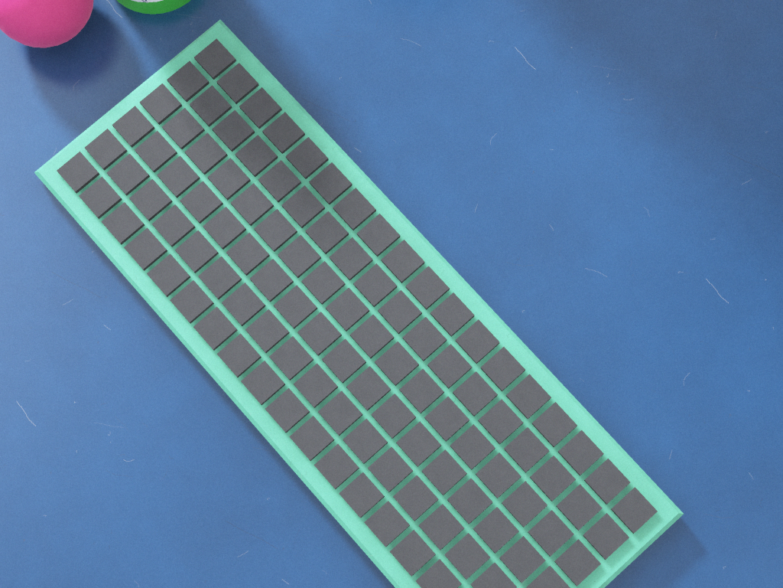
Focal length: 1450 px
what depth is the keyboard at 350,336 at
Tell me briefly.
741 millimetres, roughly.

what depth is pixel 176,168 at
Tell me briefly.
764 millimetres, roughly.

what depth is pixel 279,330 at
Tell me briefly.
740 millimetres, roughly.

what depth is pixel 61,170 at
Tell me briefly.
767 millimetres, roughly.

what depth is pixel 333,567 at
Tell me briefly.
727 millimetres, roughly.

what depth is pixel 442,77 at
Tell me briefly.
788 millimetres, roughly.

